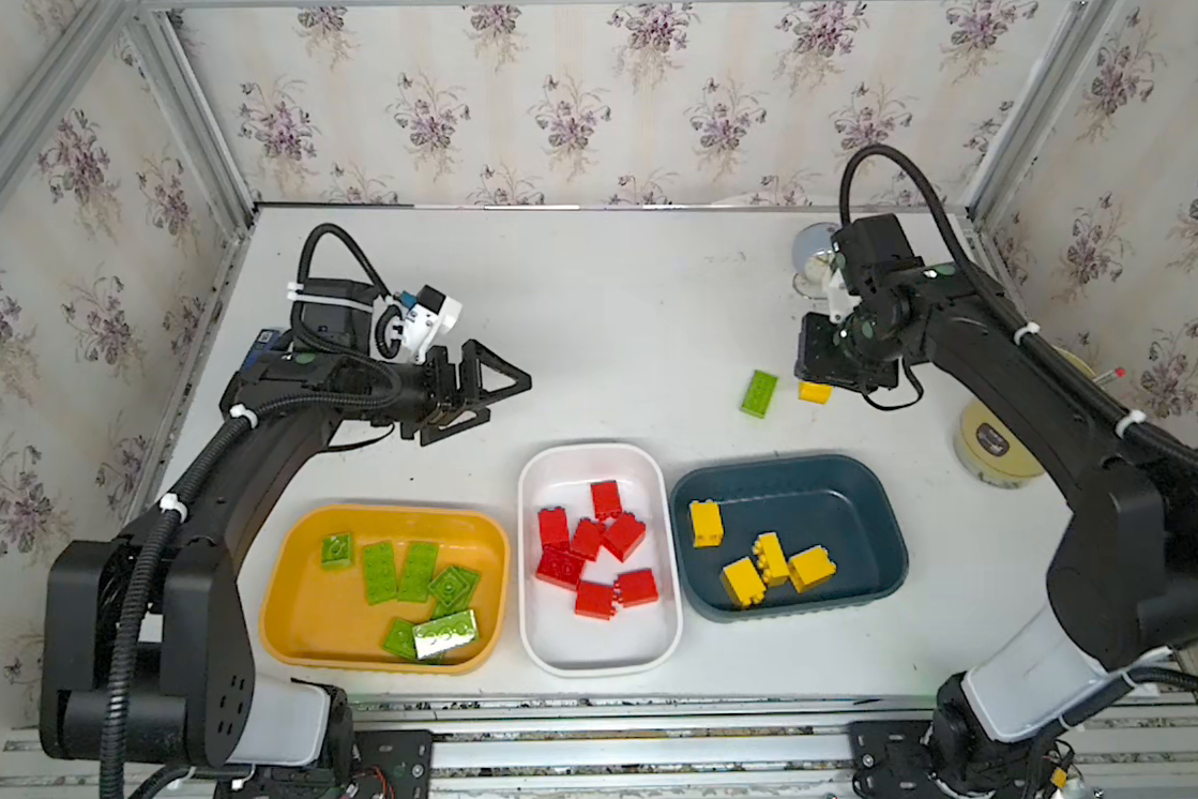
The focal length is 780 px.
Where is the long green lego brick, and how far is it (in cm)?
(380, 559), 86.6 cm
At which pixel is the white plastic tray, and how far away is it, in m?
(600, 519), 0.899 m
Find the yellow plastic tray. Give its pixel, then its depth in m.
(316, 615), 0.833 m
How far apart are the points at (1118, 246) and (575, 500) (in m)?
0.763
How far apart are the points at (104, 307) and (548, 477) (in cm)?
57.1
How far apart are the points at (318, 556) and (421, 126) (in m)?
0.636
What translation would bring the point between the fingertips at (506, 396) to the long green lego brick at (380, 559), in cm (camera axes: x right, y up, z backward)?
-14.5, -18.7, -5.0
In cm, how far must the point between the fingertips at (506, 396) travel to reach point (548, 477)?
13.8
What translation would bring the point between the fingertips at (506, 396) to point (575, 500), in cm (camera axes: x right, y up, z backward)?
6.9, -13.6, -10.1
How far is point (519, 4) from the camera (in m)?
1.069
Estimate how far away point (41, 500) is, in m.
0.824
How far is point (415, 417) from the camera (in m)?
0.743
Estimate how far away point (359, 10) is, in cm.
107.0
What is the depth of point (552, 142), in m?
1.211
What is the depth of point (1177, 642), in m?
0.473
